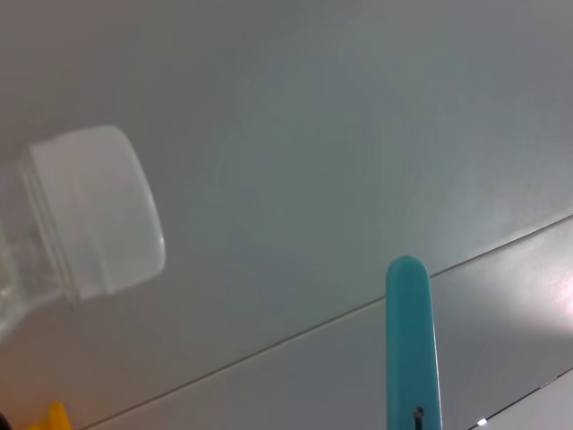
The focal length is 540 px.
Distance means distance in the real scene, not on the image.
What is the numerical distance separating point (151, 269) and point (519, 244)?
720 mm

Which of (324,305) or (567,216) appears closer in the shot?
(324,305)

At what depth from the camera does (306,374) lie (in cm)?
63.9

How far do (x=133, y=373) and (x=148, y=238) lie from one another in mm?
435

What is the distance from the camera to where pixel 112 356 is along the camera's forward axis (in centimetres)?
48.6

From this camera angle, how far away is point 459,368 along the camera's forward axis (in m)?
0.823

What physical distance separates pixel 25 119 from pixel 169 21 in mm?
118

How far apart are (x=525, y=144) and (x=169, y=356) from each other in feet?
1.524

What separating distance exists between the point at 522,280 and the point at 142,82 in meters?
0.627

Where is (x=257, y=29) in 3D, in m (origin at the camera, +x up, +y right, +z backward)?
(0.142, -0.018, -0.416)

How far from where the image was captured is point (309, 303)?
0.584 metres

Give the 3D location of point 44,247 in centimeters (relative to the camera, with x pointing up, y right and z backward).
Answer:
(-0.6, -4.6, -10.7)

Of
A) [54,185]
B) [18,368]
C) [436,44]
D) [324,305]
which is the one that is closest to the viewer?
[54,185]

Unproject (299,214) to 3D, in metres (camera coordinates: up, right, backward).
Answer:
(0.002, 0.018, -0.519)

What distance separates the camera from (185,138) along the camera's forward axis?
42.6cm

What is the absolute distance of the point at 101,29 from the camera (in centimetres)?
36.5

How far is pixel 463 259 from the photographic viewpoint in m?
0.691

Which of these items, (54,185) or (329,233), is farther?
(329,233)

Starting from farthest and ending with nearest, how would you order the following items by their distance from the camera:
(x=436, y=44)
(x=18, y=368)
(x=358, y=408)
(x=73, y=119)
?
(x=358, y=408)
(x=436, y=44)
(x=18, y=368)
(x=73, y=119)

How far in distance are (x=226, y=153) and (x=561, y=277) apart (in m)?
0.639

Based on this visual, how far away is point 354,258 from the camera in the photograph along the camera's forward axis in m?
0.587

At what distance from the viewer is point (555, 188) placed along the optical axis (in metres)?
0.721

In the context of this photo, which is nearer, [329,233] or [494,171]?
[329,233]
